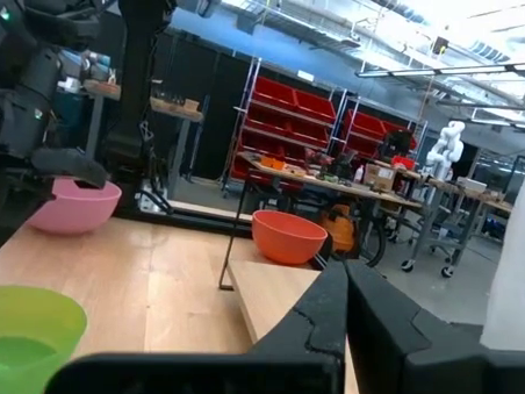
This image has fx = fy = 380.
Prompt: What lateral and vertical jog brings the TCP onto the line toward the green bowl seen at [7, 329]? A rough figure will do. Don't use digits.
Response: Twenty-nine centimetres to the left, seventeen centimetres down.

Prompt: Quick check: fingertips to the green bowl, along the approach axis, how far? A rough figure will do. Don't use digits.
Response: Nineteen centimetres.

